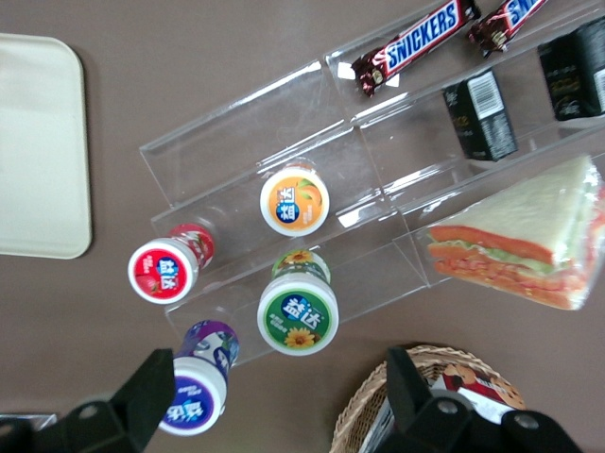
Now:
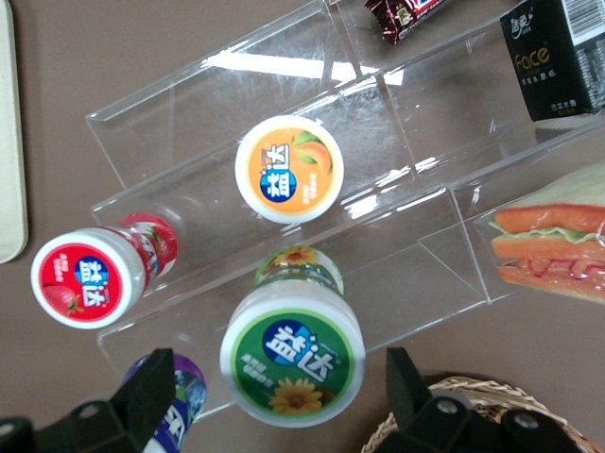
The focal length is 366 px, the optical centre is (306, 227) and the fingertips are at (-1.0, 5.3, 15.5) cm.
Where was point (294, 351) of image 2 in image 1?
[298, 312]
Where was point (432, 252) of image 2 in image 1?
[389, 253]
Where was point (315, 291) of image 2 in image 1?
[310, 279]
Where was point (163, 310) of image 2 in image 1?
[207, 293]
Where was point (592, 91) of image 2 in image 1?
[493, 147]
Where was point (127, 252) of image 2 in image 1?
[188, 254]
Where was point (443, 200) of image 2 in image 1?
[396, 219]
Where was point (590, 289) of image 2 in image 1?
[482, 278]
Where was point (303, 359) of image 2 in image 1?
[303, 316]
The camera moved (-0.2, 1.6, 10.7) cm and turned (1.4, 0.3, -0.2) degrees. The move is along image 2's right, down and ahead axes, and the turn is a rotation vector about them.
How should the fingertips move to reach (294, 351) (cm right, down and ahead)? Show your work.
In image 1: (298, 312)
Lens distortion: small
Corrected for the turn = (298, 312) rotated by (-1.4, -0.3, 0.2) degrees = (296, 321)
Shift in y = 321 - 351 = -30 px
Pixels from centre = 321 - 227 = 94 px
Depth = (focal length · move down - pixels from centre · move ahead) / shift = (366 · 1.6 - 94 · 10.7) / (-30) = (585.6 - 1005.8) / (-30) = -420.2 / (-30) = 14.0 cm
Right of the camera = (x - centre x) · depth / focal length = (294 - 306) · 14.0 / 366 = -0.5 cm
Down from the camera = (y - centre y) · depth / focal length = (351 - 227) · 14.0 / 366 = 4.7 cm
From the fingertips = (right, down, depth) - fingertips = (-0.5, 4.7, 14.0) - (-1.0, 5.3, 15.5) = (0.5, -0.6, -1.5) cm
Between the fingers? yes
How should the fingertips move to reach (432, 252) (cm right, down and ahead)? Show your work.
In image 1: (389, 253)
Lens distortion: small
Corrected for the turn = (389, 253) rotated by (-1.4, -0.3, 0.2) degrees = (387, 262)
Shift in x = 387 - 432 = -45 px
Pixels from centre = 387 - 306 = 81 px
Depth = (focal length · move right - pixels from centre · move ahead) / shift = (366 · (-0.2) - 81 · 10.7) / (-45) = (-73.2 - 866.7) / (-45) = -939.9 / (-45) = 20.9 cm
Right of the camera = (x - centre x) · depth / focal length = (432 - 306) · 20.9 / 366 = 7.2 cm
Down from the camera = (y - centre y) · depth / focal length = (252 - 227) · 20.9 / 366 = 1.4 cm
From the fingertips = (right, down, depth) - fingertips = (7.2, 1.4, 20.9) - (-1.0, 5.3, 15.5) = (8.2, -3.9, 5.4) cm
Between the fingers? no
